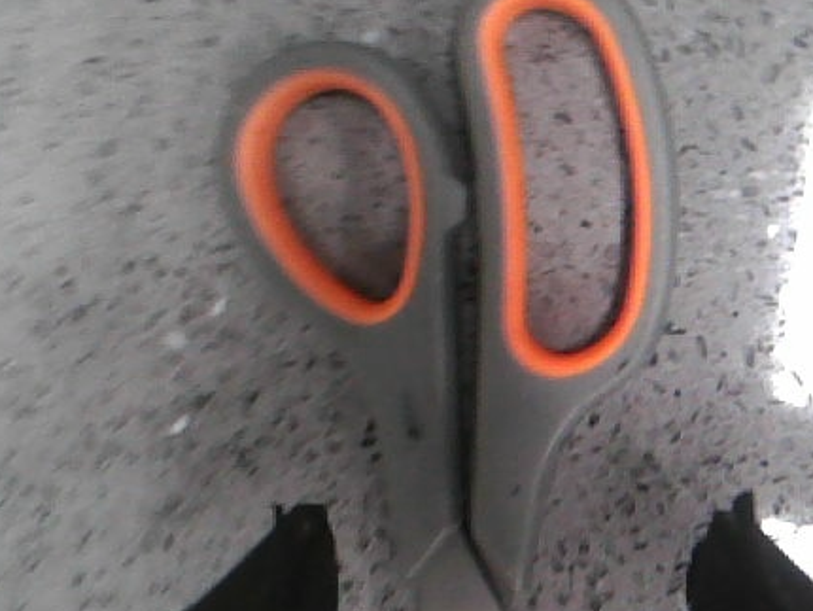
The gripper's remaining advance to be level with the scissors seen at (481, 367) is 48mm.
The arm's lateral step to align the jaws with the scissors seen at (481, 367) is 5mm left.
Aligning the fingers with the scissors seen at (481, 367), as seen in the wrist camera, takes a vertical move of 7mm up.
